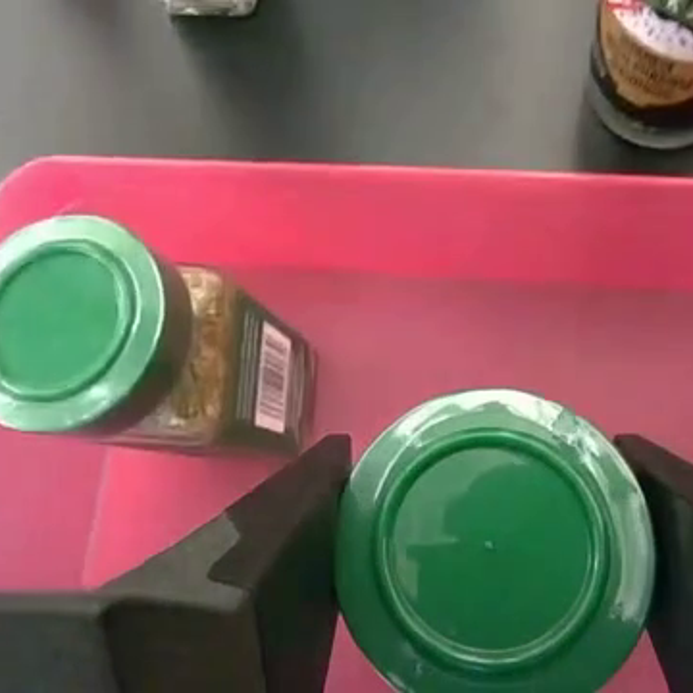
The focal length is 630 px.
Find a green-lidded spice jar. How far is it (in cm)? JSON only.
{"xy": [116, 347], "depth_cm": 11.8}
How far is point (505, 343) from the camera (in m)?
0.22
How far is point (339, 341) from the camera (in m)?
0.23
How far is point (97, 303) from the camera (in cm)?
12.2
